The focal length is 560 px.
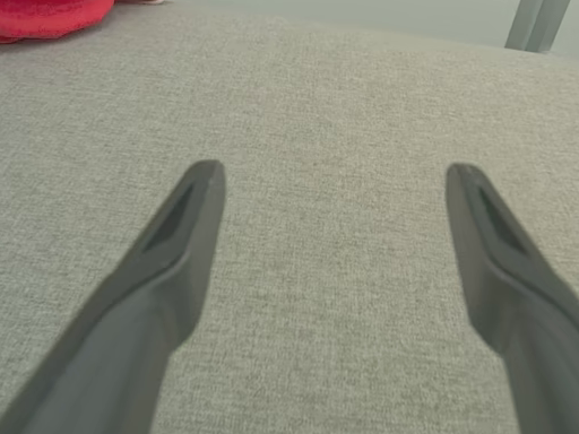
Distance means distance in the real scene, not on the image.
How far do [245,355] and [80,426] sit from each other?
143mm

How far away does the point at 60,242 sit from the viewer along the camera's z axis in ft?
0.765

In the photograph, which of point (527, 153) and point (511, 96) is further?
point (511, 96)

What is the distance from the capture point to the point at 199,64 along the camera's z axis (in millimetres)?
349

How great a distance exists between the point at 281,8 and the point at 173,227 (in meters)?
0.704

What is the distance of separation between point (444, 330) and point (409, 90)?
18.2cm

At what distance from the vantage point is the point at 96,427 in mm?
65

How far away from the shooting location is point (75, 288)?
0.718ft

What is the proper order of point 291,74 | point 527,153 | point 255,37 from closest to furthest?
point 527,153
point 291,74
point 255,37

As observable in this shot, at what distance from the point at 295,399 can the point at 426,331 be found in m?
0.057

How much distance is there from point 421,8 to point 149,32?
0.461 meters

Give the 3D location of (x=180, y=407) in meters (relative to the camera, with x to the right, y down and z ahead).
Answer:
(-0.036, 0.062, 0.192)

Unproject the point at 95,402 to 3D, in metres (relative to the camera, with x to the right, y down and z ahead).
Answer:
(-0.022, 0.021, 0.067)

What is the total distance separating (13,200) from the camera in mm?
248

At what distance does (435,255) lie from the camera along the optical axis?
0.243m

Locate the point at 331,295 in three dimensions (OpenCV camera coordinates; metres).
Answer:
(0.017, 0.031, 0.225)

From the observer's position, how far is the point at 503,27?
2.393ft

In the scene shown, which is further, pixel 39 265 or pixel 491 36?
pixel 491 36

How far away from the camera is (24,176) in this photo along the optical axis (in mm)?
259

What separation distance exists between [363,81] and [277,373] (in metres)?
0.213

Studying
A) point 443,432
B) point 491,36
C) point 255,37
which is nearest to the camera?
point 443,432

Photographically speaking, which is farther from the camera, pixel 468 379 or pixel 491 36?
pixel 491 36

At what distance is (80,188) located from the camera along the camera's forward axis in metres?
0.257
